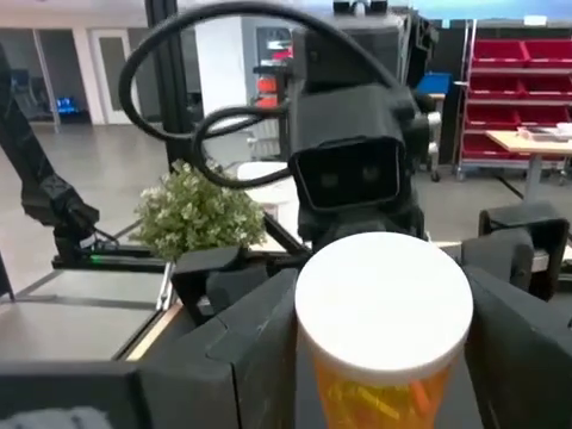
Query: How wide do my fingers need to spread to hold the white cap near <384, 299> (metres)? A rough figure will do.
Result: approximately 0.04 metres
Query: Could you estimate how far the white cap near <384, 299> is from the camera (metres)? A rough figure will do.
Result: approximately 0.10 metres
